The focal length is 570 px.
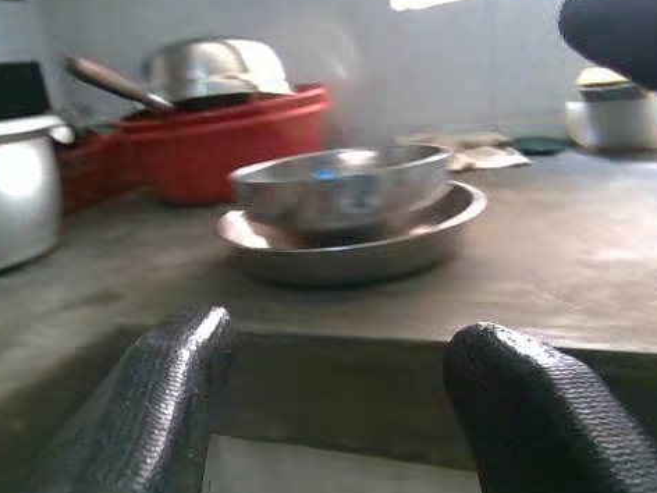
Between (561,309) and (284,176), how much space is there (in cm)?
21.4

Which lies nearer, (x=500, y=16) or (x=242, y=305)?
(x=242, y=305)

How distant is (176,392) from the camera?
67 millimetres

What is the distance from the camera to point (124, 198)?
767 mm

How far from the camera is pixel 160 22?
879mm

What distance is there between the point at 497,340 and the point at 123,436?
0.193 feet

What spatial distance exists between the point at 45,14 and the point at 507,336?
3.466 feet

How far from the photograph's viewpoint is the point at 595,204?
18.08 inches

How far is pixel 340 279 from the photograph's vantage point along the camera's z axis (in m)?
0.339

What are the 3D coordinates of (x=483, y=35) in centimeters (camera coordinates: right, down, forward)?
(20.2, -27.5, 76.1)

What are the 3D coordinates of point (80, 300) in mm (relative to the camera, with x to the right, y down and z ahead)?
(-174, 37, 386)

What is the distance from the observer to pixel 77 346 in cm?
31.2

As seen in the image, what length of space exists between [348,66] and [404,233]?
0.531 meters

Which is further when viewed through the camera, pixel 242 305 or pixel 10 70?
pixel 10 70

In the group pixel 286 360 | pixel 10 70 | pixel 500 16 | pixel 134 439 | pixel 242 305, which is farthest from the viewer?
pixel 10 70

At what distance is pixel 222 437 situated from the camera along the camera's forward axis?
0.363 m

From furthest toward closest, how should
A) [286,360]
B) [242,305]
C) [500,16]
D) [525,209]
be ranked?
[500,16] → [525,209] → [242,305] → [286,360]

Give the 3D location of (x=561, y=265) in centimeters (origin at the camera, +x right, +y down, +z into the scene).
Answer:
(14.0, 1.1, 34.4)

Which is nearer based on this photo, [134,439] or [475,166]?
[134,439]

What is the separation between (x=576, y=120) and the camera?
2.157 ft

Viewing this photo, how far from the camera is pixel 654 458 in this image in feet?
0.201

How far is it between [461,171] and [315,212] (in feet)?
1.181
